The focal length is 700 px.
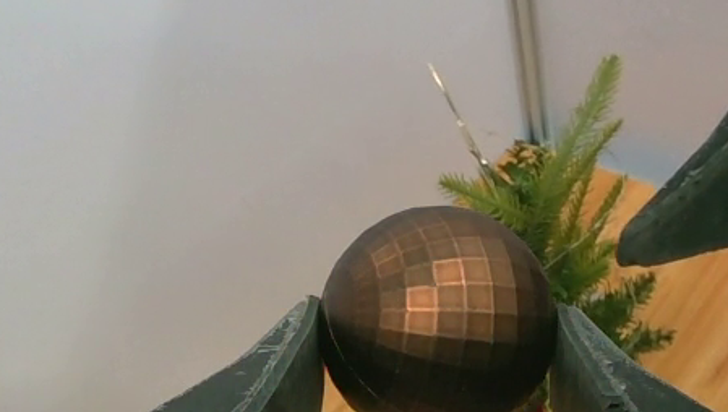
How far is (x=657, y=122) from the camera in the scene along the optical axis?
0.942 metres

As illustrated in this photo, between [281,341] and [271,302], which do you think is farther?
[271,302]

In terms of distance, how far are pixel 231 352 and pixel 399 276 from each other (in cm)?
74.7

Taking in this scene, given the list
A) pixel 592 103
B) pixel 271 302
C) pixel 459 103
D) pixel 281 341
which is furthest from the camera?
pixel 459 103

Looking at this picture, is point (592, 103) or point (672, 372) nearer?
point (592, 103)

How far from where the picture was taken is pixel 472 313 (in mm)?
121

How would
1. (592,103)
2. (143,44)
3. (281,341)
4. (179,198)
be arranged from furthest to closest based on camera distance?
(179,198) → (143,44) → (592,103) → (281,341)

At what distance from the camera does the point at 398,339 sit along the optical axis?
12.0 cm

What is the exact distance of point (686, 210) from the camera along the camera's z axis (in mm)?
190

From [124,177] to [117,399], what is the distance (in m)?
0.240

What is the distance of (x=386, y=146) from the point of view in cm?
90.9

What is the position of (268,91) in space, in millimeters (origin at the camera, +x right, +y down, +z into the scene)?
(-98, -120, 760)

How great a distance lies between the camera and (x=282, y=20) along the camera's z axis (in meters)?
0.745

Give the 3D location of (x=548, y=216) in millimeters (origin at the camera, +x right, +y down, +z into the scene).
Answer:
(112, 6, 413)

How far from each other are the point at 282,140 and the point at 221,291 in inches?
7.14

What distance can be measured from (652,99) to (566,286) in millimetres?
595

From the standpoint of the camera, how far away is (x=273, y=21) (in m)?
0.738

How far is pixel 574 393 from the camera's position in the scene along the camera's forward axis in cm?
10.9

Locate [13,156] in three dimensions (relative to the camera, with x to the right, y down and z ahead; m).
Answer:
(-0.284, -0.040, 0.611)

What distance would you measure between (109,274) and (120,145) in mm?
128

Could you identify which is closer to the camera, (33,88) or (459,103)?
(33,88)

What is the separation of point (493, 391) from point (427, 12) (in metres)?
0.811

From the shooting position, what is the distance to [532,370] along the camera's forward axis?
12.5 cm
